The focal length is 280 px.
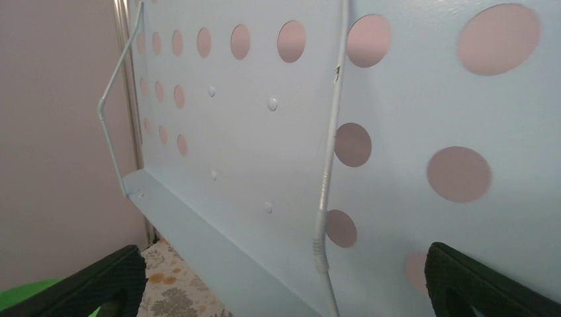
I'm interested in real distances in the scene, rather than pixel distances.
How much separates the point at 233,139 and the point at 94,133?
688 mm

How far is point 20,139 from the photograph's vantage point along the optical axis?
1.908ft

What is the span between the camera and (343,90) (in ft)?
0.404

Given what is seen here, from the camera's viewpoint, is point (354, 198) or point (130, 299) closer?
point (130, 299)

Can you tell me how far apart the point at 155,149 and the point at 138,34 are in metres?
0.117

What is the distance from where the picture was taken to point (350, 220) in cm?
13.3

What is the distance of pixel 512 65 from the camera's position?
80 millimetres

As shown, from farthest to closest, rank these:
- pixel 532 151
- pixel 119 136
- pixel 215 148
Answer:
pixel 119 136 > pixel 215 148 > pixel 532 151

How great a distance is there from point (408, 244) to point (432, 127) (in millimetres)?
48

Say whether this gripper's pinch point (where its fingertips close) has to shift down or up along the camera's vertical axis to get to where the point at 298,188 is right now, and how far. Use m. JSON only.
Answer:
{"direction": "up", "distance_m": 0.019}

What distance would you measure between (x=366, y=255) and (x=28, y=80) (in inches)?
29.22

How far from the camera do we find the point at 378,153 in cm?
11.4

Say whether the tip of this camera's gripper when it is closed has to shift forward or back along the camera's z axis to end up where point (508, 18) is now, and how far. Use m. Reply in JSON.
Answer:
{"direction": "back", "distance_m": 0.017}

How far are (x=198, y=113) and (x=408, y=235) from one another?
0.173 m

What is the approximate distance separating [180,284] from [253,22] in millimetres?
757

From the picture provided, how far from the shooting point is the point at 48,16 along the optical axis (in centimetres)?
58.6

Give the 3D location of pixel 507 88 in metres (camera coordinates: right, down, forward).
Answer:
(0.066, -0.021, 0.082)

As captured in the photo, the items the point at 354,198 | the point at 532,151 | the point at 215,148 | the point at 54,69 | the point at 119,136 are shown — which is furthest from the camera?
the point at 119,136

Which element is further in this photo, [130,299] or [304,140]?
[304,140]

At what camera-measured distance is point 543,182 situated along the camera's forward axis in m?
0.081

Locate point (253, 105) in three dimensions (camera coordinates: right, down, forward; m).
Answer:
(-0.017, -0.034, 0.172)

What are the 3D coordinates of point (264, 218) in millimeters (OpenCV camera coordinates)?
(-11, 37, 185)

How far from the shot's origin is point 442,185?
3.93 inches

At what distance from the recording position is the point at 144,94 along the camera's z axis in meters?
0.297

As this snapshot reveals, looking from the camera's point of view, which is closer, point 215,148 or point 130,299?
point 130,299

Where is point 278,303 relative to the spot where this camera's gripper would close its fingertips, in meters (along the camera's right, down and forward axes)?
(-0.004, 0.051, 0.073)

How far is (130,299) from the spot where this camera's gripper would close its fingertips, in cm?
5.0
